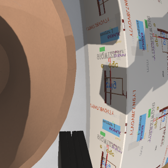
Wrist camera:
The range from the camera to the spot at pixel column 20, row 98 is 3 inches.
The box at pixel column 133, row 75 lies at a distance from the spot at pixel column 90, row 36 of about 2 inches.
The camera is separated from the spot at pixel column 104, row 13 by 4 inches.
